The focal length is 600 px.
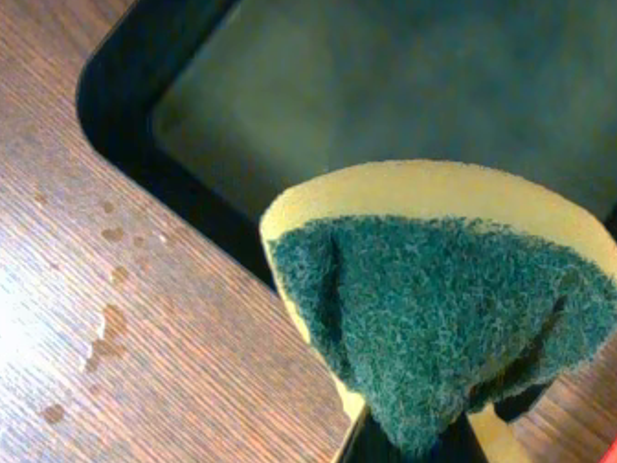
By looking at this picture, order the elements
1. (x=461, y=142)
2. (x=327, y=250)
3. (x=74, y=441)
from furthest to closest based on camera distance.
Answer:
(x=74, y=441), (x=461, y=142), (x=327, y=250)

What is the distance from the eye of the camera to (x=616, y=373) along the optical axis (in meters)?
0.22

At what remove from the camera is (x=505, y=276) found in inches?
2.85

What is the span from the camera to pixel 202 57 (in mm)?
251

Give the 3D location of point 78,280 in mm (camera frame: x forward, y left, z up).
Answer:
(258, 90, -19)

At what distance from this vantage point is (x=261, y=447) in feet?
0.80

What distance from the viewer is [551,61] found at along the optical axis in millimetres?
228

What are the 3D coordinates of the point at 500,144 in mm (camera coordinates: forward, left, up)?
(231, -77, 35)

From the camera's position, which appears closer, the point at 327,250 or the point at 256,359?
the point at 327,250

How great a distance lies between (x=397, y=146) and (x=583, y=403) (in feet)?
0.41

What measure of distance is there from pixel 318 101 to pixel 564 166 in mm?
103

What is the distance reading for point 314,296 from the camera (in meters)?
0.08

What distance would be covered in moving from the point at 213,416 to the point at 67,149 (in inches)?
4.82

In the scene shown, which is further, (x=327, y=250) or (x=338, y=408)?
(x=338, y=408)

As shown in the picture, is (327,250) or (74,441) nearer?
(327,250)

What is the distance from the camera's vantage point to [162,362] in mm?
252

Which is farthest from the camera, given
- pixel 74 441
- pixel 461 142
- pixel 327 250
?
pixel 74 441

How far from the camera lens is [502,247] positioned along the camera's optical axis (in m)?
0.07

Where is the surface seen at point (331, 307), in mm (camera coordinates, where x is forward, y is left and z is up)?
(80, -3, -10)

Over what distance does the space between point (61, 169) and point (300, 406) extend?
0.14 meters

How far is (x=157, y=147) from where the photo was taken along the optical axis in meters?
0.25

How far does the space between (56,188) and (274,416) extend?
12.7 cm

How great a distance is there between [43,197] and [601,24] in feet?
0.78
